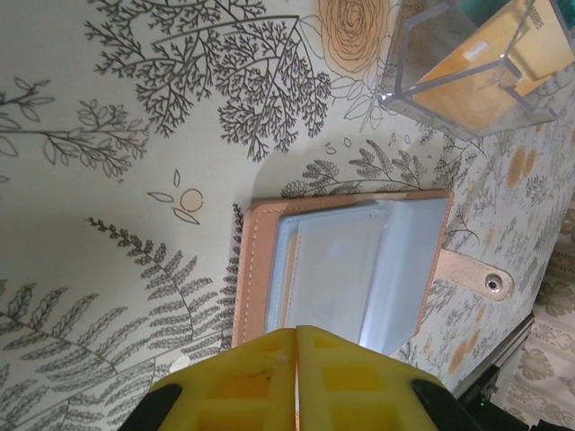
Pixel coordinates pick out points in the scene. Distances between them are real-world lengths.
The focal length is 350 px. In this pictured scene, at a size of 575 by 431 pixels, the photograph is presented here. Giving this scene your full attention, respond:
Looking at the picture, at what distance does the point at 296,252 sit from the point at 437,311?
0.669ft

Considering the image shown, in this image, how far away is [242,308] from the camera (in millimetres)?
124

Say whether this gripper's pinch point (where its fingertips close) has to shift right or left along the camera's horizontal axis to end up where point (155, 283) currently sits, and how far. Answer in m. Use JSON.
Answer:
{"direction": "left", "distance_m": 0.042}

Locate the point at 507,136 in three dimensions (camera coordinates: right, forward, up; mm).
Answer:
(172, 276, 63)

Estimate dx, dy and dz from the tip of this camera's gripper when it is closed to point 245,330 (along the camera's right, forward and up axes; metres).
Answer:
(-0.018, 0.035, -0.008)

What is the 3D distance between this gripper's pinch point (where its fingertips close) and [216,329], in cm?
4.4

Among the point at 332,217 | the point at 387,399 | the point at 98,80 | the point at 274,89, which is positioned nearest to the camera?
the point at 387,399

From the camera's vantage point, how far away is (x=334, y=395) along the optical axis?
59mm

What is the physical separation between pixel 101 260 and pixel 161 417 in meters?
0.05

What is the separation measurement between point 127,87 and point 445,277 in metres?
0.23

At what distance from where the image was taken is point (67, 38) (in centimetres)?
7.4

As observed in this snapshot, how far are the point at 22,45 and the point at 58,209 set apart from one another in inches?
1.39

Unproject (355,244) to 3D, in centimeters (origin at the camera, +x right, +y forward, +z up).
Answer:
(2.8, 15.2, -1.2)

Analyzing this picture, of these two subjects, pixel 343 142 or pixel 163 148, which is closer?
pixel 163 148

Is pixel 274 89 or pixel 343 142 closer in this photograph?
pixel 274 89

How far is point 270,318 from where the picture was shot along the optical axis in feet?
0.43

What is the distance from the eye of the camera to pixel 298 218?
126 mm

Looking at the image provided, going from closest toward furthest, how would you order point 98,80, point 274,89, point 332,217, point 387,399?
point 387,399 → point 98,80 → point 274,89 → point 332,217

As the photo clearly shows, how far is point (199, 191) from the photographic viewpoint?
10.6 centimetres

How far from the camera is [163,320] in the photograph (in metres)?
0.11

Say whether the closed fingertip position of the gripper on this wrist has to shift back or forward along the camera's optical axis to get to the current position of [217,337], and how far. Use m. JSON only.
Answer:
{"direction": "forward", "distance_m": 0.035}

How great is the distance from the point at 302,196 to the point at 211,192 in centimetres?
4.1

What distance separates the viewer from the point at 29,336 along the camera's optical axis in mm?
86

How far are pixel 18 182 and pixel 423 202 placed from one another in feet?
0.56

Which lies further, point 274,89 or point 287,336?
point 274,89

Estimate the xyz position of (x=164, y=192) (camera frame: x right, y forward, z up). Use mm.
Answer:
(-36, 99, 7)

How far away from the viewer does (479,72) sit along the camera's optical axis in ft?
0.42
